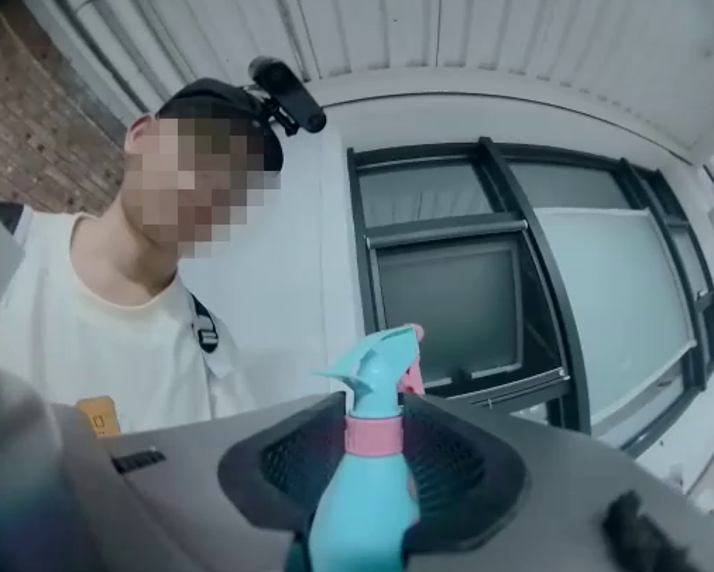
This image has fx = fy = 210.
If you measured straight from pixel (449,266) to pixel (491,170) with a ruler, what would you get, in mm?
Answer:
The estimated distance from pixel (491,170) to pixel (449,266) is 753 mm.
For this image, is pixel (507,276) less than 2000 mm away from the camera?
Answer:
Yes.
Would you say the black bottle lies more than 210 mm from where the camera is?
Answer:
This image doesn't seem to have a black bottle in it.
